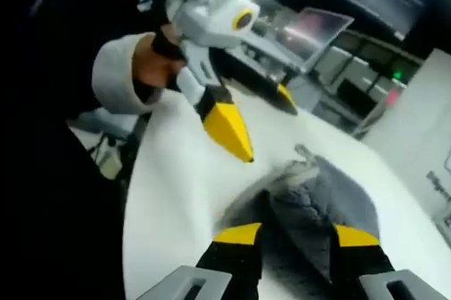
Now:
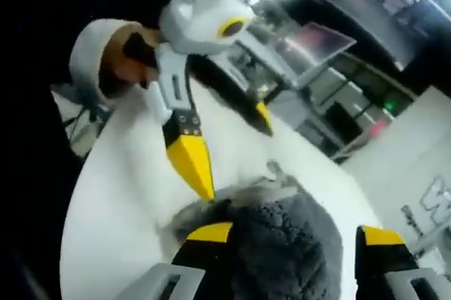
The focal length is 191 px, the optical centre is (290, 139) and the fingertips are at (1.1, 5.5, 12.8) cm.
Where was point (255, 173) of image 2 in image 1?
[286, 159]
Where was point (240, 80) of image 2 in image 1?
[257, 67]
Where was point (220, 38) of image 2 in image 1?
[235, 29]
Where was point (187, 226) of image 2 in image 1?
[237, 215]
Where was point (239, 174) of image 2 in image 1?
[271, 164]
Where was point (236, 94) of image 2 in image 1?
[257, 79]
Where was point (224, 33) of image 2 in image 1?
[238, 25]
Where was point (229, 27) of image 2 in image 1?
[240, 19]
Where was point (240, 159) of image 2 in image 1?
[270, 150]
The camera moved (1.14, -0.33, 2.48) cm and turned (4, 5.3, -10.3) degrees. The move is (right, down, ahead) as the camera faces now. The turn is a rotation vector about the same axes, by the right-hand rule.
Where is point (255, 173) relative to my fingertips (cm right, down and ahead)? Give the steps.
Match in image 1: (286, 159)
Lens distortion: small
Corrected for the turn = (286, 159) rotated by (-4, -5.3, 10.3) degrees = (263, 170)
Parallax in x = 263 - 255 = 8 px, too small to triangulate
Estimated depth ≈ 31.2 cm
Right of the camera ≈ -5.8 cm
Down from the camera ≈ 5.7 cm
Offset = (right, down, depth) - fingertips = (-5.8, 5.7, 31.2) - (1.1, 5.5, 12.8) = (-6.9, 0.2, 18.4) cm
Between the fingers? no
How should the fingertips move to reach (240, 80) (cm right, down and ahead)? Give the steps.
Match in image 1: (257, 67)
Lens distortion: too large to triangulate
Estimated depth ≈ 21.6 cm
Right of the camera ≈ -6.0 cm
Down from the camera ≈ -7.1 cm
Offset = (right, down, depth) - fingertips = (-6.0, -7.1, 21.6) - (1.1, 5.5, 12.8) = (-7.1, -12.6, 8.8) cm
Between the fingers? no
